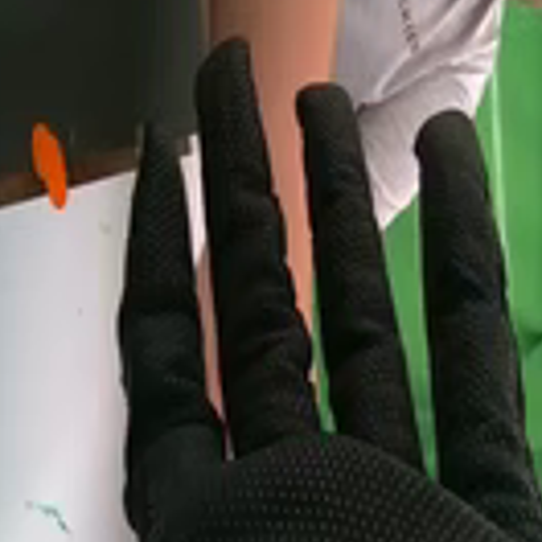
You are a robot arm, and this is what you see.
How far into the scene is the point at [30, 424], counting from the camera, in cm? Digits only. 18.7
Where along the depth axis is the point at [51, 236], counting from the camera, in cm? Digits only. 20.4
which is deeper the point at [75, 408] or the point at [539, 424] point at [539, 424]
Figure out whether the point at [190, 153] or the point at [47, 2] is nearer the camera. point at [47, 2]
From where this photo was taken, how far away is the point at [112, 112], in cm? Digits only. 25.4
